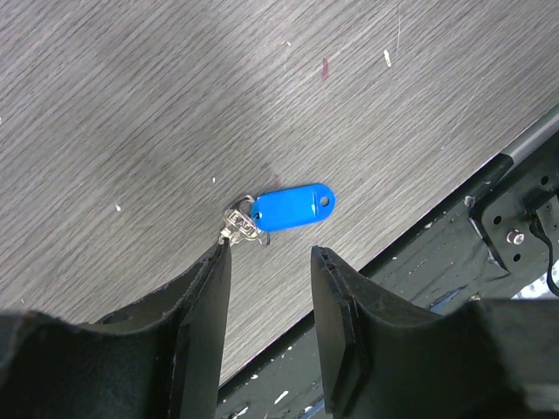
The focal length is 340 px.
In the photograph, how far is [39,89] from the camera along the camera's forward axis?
0.146m

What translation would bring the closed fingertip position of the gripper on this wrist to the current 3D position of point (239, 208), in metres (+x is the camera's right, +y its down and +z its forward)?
(-0.019, -0.020, 0.037)

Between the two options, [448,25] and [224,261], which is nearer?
[224,261]

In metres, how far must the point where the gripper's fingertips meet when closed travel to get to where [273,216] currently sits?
0.041

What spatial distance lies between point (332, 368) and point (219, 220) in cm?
10.7

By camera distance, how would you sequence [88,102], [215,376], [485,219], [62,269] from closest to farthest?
[215,376] < [88,102] < [62,269] < [485,219]

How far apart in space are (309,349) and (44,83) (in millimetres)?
211

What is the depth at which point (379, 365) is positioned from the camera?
0.191 ft

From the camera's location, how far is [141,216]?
175 mm

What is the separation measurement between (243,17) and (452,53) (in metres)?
0.116

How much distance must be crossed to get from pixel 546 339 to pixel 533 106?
0.236 m

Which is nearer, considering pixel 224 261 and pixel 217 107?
pixel 224 261

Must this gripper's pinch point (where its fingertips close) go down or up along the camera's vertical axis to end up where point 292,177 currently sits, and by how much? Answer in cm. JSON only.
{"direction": "up", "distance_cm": 3.7}

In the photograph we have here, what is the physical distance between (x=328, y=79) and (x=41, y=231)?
16.1 cm

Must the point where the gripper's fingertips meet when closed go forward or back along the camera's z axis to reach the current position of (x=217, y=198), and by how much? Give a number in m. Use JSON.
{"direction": "forward", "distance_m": 0.032}

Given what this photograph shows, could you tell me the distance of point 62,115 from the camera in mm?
151

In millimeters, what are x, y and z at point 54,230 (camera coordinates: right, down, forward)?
(-110, 9, 166)

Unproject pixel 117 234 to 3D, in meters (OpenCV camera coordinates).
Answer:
(-0.083, 0.012, 0.174)

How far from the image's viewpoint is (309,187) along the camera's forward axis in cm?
18.9

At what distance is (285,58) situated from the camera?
166 millimetres

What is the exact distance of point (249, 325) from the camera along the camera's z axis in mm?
214

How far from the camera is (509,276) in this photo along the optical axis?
9.91 inches

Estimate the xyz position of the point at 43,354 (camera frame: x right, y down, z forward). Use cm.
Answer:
(-2.3, 1.4, 3.3)

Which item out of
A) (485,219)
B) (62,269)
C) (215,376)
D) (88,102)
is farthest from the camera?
(485,219)

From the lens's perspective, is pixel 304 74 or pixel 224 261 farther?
pixel 304 74

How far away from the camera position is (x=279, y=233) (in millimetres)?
197

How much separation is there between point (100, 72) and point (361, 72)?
12.5 cm
